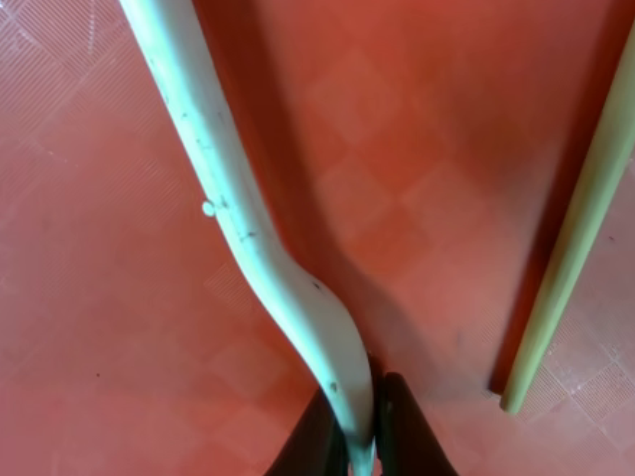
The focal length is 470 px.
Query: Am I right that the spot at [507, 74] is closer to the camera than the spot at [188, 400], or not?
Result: yep
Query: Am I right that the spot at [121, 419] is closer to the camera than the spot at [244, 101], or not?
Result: nope
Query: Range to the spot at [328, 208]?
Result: I'd estimate 87 millimeters.
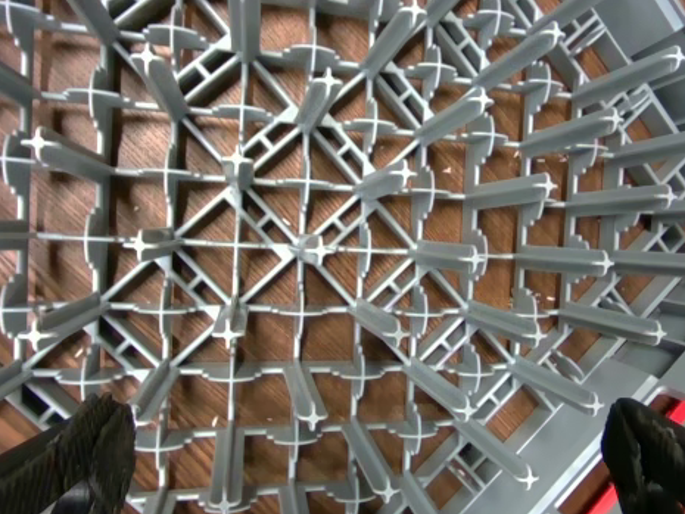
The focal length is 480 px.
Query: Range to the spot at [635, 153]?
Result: I'd estimate 305 millimeters.
